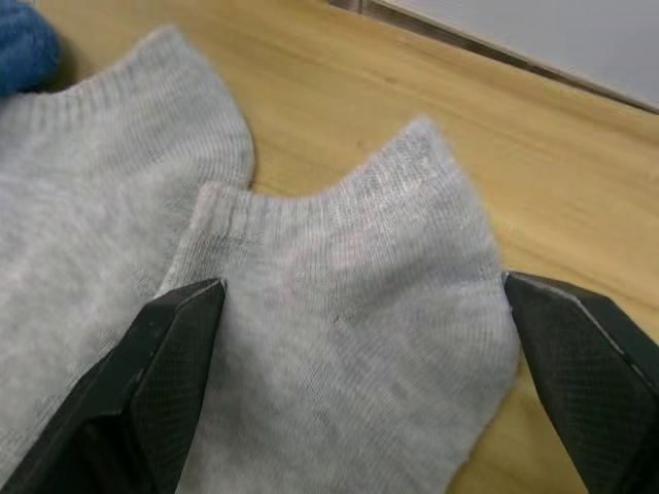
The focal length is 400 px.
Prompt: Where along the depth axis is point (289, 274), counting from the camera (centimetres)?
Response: 10.1 cm.

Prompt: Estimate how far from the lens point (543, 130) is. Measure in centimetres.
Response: 13.0 cm.

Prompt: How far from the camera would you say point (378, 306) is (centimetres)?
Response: 9.6 cm.

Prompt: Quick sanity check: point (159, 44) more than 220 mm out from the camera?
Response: No.

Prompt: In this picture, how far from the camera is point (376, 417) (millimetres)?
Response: 87 mm.

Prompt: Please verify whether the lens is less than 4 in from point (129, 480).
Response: Yes.

